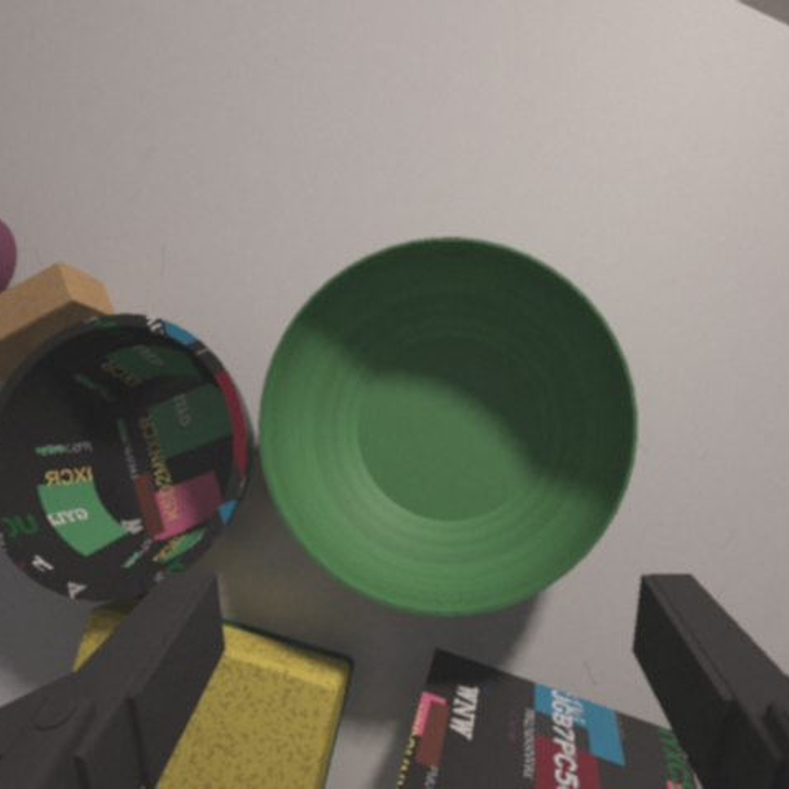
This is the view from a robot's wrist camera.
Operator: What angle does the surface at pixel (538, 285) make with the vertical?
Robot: ~21 degrees
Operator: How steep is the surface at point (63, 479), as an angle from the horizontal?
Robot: ~69 degrees
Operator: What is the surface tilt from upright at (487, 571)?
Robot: ~36 degrees
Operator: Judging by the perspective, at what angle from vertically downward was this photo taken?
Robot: ~13 degrees
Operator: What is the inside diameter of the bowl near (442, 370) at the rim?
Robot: ~12.3cm
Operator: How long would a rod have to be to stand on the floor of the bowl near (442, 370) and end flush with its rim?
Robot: ~3.7cm
